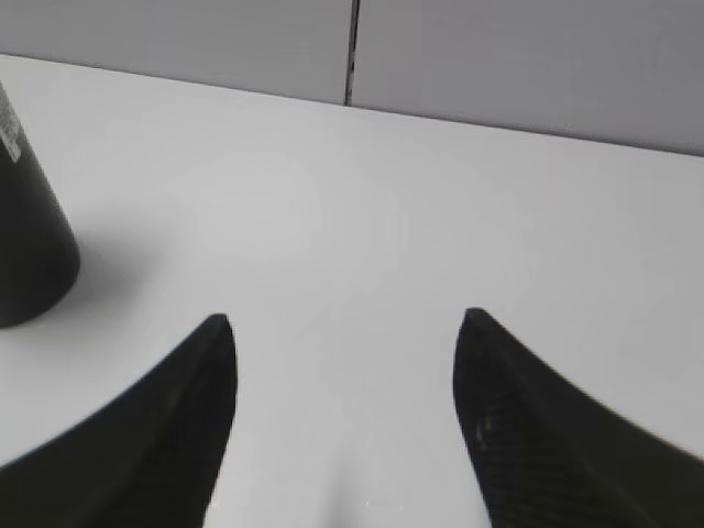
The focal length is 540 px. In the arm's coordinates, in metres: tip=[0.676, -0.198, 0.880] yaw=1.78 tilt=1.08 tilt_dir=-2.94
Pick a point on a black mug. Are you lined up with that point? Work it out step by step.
Black mug: at (40, 261)
Spot straight below the gripper: (341, 480)
Offset right in the image ≈ -0.122 m
Offset up in the image ≈ 0.079 m
Image right, in the arm's axes = (cos(yaw), sin(yaw)) = (cos(1.78), sin(1.78)) = (-0.208, 0.978)
Image up, in the arm's axes = (-sin(yaw), cos(yaw)) = (-0.978, -0.208)
Move = offset right × image right + offset up × image up = -0.122 × (-0.208, 0.978) + 0.079 × (-0.978, -0.208) = (-0.052, -0.136) m
New position = tip + move = (0.676, -0.198) + (-0.052, -0.136) = (0.624, -0.334) m
Length of the move = √((-0.052)² + (-0.136)²) = 0.146 m
Lined up (within 0.02 m)? 0.146 ≥ 0.02, so no
